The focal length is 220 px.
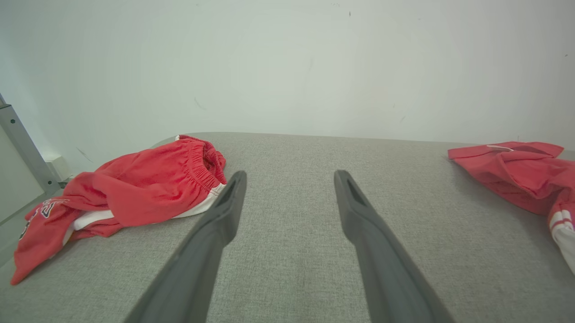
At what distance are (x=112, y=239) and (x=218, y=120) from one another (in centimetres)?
48.1

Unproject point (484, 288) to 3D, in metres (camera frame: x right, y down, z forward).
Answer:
(0.180, 0.109, 0.189)

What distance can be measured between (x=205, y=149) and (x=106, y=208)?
0.144m

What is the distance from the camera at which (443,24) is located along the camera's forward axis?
0.503 m

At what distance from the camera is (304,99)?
612 millimetres

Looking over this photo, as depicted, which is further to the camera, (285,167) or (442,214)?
(285,167)

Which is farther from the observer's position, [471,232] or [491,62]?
[491,62]

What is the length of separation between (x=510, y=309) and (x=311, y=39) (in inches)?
23.41

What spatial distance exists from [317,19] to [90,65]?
0.654 m

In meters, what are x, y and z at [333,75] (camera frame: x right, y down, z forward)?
(0.120, -0.254, 0.577)

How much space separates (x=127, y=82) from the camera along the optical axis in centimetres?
62.0

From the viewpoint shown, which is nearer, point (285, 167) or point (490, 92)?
point (285, 167)

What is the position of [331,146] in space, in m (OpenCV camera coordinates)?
(0.085, -0.045, 0.421)

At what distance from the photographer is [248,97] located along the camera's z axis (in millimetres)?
620

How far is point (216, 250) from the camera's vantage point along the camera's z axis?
0.077 metres

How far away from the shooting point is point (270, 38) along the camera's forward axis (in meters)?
0.544

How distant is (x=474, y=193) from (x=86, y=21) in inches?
37.24

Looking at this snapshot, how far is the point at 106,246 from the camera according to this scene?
8.97 inches

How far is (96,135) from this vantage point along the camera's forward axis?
71.1cm

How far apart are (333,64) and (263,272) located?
21.19 inches

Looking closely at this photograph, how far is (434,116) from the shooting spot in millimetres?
611

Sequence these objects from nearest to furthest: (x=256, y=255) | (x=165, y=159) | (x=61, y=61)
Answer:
(x=256, y=255), (x=165, y=159), (x=61, y=61)

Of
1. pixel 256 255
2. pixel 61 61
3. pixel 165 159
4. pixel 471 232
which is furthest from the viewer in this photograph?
pixel 61 61
